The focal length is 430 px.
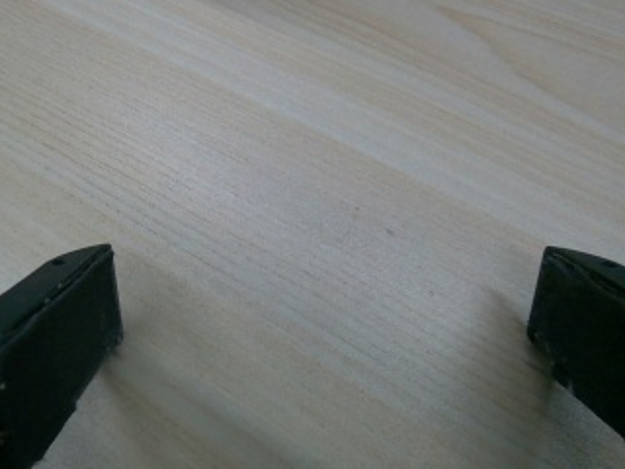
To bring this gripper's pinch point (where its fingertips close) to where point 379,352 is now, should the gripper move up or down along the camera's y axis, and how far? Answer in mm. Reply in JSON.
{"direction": "down", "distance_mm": 20}

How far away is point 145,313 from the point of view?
0.098 meters

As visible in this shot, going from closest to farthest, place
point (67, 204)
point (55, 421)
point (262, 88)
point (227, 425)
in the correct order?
point (55, 421) < point (227, 425) < point (67, 204) < point (262, 88)

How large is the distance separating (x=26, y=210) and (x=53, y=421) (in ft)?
0.225

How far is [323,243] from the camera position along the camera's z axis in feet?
0.356

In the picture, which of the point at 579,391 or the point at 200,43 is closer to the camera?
the point at 579,391

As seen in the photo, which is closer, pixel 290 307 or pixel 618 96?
pixel 290 307

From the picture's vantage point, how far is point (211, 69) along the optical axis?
0.133 metres

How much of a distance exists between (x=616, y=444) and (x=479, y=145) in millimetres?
79

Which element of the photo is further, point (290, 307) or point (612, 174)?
point (612, 174)

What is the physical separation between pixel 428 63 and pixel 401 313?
0.084 metres

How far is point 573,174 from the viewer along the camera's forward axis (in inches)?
4.84

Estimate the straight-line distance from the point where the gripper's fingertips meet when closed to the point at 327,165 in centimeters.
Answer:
2.7

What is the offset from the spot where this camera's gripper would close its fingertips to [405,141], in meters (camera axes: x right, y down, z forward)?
(0.025, -0.033, 0.012)

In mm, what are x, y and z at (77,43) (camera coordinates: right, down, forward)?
(-78, -63, 135)

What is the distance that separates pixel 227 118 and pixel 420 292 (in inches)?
2.88

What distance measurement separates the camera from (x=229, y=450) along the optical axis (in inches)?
3.40

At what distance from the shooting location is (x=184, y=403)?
90mm

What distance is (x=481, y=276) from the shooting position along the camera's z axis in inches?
4.23

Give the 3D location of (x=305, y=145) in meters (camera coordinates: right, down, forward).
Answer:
(-0.002, -0.025, 0.122)

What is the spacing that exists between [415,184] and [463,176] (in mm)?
14

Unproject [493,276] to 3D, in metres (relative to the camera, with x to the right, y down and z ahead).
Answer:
(0.044, 0.010, 0.108)

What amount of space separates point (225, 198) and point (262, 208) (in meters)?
0.010

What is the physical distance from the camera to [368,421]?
0.298 ft

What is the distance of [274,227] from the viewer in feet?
0.360

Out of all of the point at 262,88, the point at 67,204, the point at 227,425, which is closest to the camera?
the point at 227,425

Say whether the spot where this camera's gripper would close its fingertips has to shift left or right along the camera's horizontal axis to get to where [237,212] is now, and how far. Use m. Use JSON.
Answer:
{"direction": "left", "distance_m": 0.022}
